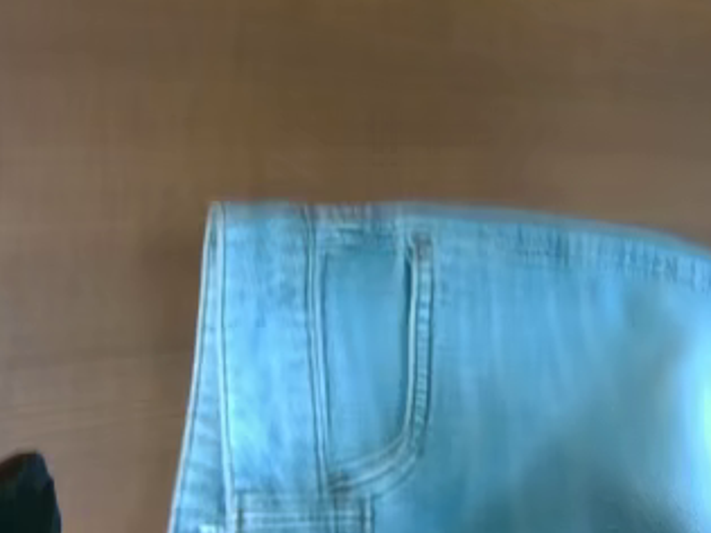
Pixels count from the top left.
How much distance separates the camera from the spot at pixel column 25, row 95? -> 325 millimetres, roughly.
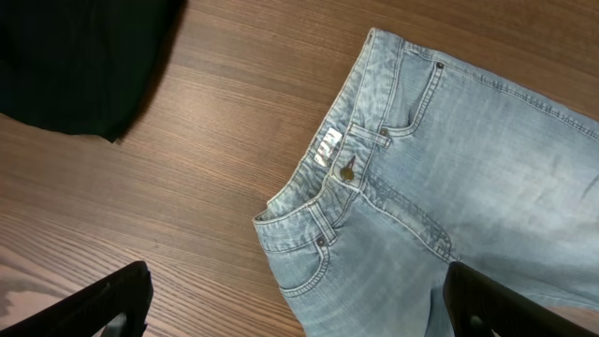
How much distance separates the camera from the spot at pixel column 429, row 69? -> 377 millimetres, roughly.
